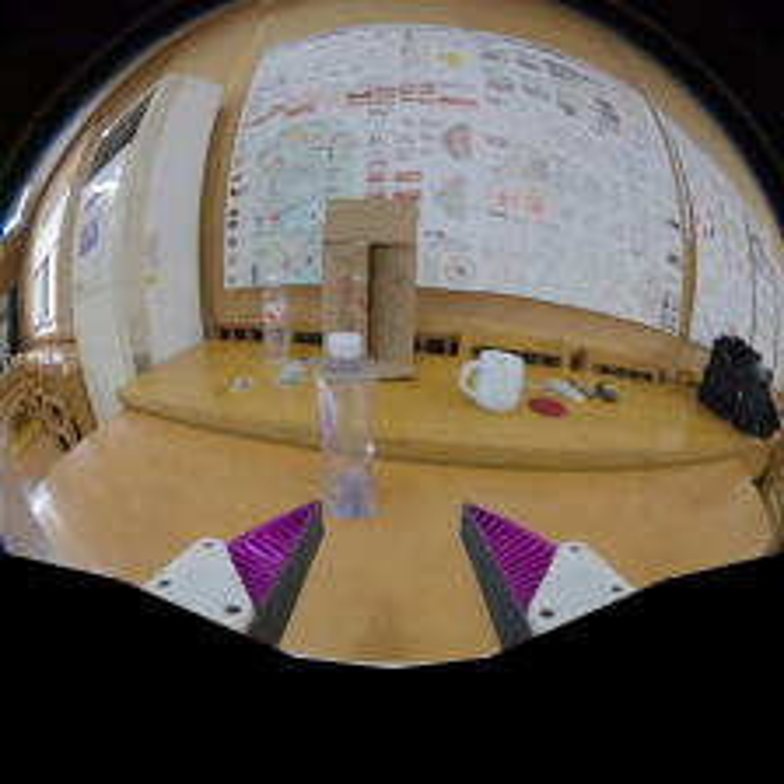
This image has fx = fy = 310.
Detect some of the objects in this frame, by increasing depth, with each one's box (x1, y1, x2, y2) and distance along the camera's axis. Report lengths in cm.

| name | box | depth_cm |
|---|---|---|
| clear plastic bottle | [315, 332, 374, 518] | 29.5 |
| white mug | [458, 350, 525, 413] | 52.2 |
| red coaster | [528, 399, 567, 416] | 58.1 |
| cardboard box | [322, 200, 416, 378] | 64.8 |
| clear plastic bottle | [262, 273, 287, 364] | 70.0 |
| wooden chair | [574, 346, 668, 382] | 82.5 |
| wooden chair | [458, 326, 570, 371] | 84.8 |

